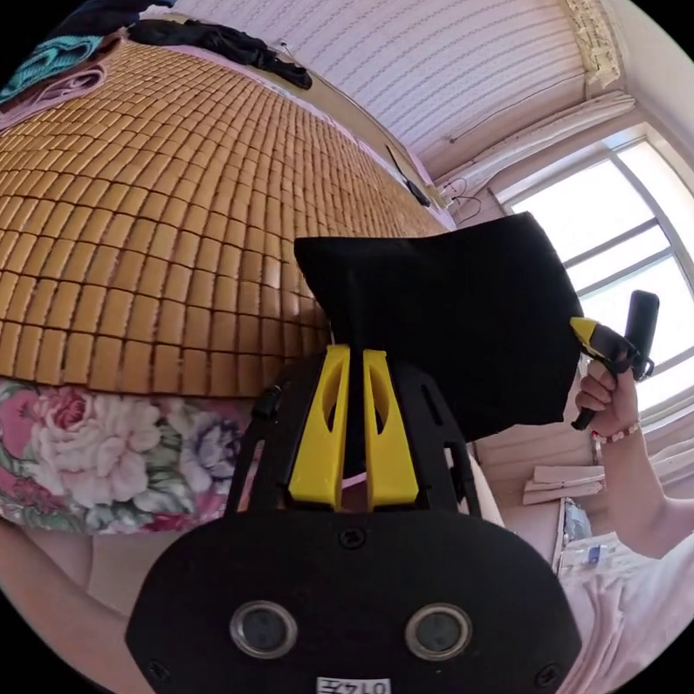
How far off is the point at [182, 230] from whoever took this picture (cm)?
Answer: Around 20.3 cm.
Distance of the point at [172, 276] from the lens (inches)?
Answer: It's roughly 7.3 in from the lens.
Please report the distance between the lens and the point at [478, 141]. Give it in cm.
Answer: Depth: 151.7 cm.
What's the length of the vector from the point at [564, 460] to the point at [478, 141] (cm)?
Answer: Around 269.8 cm.
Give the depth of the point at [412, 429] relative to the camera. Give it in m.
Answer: Roughly 0.078 m from the viewpoint.
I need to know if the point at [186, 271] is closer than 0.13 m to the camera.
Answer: Nope.
